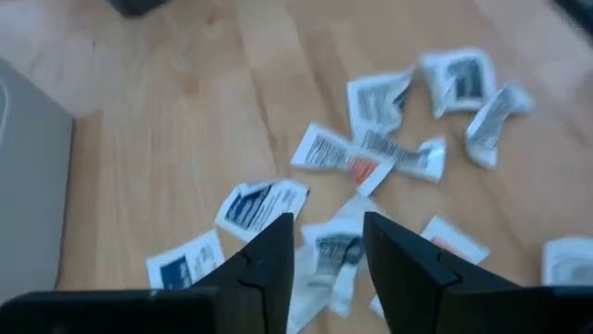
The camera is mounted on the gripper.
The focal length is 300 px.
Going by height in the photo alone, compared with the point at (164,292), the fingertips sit higher.
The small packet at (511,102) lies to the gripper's right.
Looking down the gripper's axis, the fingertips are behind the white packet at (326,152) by 9.7 cm.
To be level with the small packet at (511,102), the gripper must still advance 9.5 cm.
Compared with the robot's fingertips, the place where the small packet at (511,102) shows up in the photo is higher.
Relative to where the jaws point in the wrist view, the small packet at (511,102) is 3.1 cm up.
